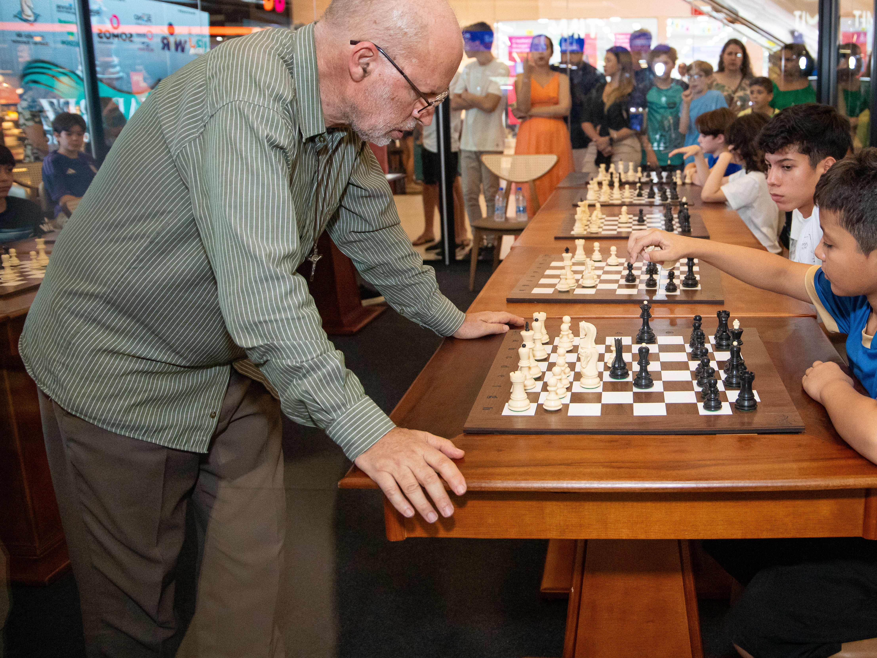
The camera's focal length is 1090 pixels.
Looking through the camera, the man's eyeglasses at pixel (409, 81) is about 1.58m away.
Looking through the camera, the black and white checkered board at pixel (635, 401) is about 1.72m away.
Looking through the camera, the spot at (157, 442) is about 1.74m away.
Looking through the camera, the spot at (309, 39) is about 1.61m away.
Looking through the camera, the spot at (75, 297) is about 1.66m away.
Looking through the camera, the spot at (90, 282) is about 1.65m away.
